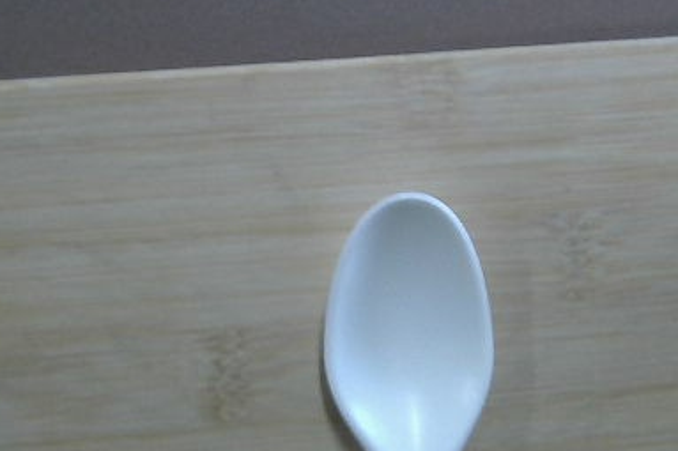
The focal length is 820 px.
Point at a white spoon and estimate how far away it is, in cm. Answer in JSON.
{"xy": [408, 329], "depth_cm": 16.1}
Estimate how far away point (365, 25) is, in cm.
18.2
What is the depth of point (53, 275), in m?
0.164
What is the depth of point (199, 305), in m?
0.166
